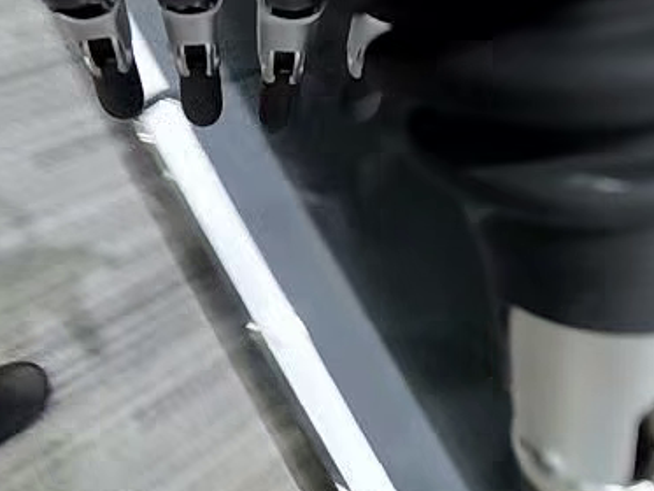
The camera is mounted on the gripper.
**How far from the camera would you say pixel (x=4, y=144) is?**
Approx. 57.1 cm.

**Roughly how far is pixel (x=270, y=106) from pixel (x=16, y=339) in the actual scene?**
Approx. 47.1 cm.

**Measure how much further back pixel (x=28, y=463) is relative to pixel (x=78, y=39).**
Approx. 36.1 cm.

**Please report the distance between the lens and pixel (x=83, y=118).**
Approx. 61.6 cm.

**Estimate the distance between the camera and pixel (x=270, y=106).**
Approx. 18.7 cm.

**Kindly provide the distance between pixel (x=78, y=39) and pixel (x=83, y=118).**
Approx. 52.8 cm.

**Calculate the distance from pixel (x=28, y=463) to pixel (x=135, y=249).**
Approx. 23.3 cm.

**How far does pixel (x=135, y=249) lie from the point of view of this shot?**
Approx. 59.9 cm.

